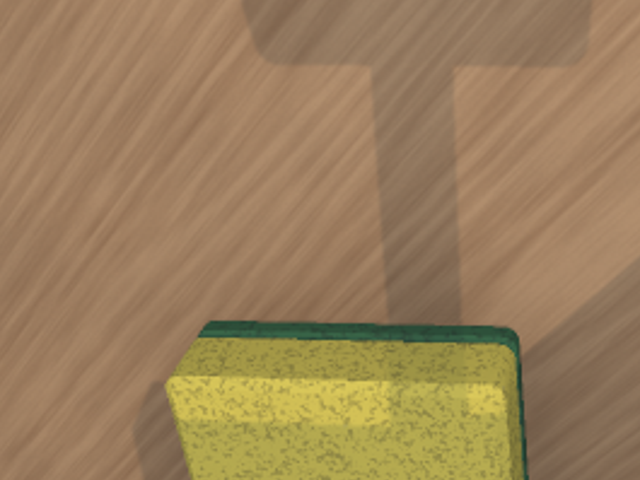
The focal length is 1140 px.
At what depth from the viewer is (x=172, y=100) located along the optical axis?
238 millimetres

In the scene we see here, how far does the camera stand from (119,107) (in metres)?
0.24

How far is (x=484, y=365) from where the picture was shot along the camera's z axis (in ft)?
0.75

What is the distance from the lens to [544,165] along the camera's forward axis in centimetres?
22.1

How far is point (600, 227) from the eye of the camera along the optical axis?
224mm
